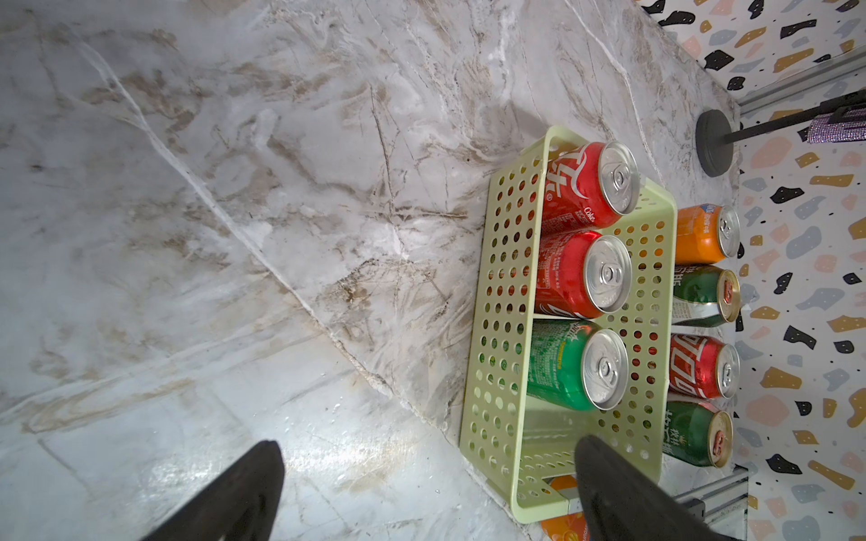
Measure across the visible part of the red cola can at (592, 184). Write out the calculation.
True size ≈ 7.4 cm
Opposite edges: (545, 190), (640, 180)
Size in the image = √((640 − 545)² + (190 − 180)²) = 96 px
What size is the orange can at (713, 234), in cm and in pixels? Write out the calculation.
True size ≈ 7.0 cm
Opposite edges: (677, 234), (739, 234)
Size in the image = 739 − 677 = 62 px
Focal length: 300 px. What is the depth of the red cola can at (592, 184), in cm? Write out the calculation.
Distance = focal length × true size / size in the image = 300 × 7.4 / 96 = 23.1 cm
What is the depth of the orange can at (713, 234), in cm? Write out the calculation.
Distance = focal length × true size / size in the image = 300 × 7.0 / 62 = 33.9 cm
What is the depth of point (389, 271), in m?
0.27
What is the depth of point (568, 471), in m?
0.30
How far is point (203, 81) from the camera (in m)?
0.21
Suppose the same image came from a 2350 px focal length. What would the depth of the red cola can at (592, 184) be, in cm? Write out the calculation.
Distance = focal length × true size / size in the image = 2350 × 7.4 / 96 = 181.1 cm
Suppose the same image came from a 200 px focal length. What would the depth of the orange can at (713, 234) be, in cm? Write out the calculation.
Distance = focal length × true size / size in the image = 200 × 7.0 / 62 = 22.6 cm
